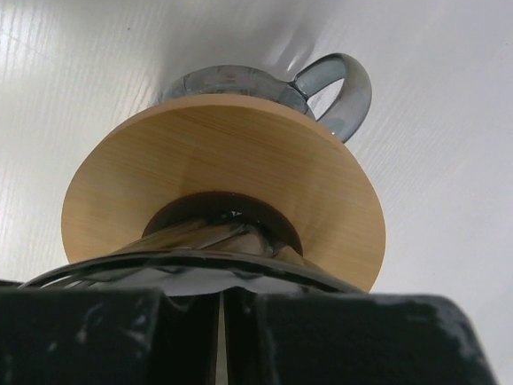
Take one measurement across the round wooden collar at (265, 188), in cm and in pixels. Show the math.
Real span ≈ 10.0 cm
Opposite edges: (78, 170), (377, 199)
Span in the image = sqrt((377 - 78)^2 + (199 - 170)^2) = 300 px
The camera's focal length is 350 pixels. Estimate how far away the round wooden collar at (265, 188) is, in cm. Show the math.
Distance = focal length * real span / span in the image = 350 * 10.0 / 300 = 11.7 cm
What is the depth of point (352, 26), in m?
0.194
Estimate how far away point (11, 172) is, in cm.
23.0
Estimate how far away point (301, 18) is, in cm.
19.2
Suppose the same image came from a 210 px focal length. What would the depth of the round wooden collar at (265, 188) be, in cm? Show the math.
Distance = focal length * real span / span in the image = 210 * 10.0 / 300 = 7.0 cm
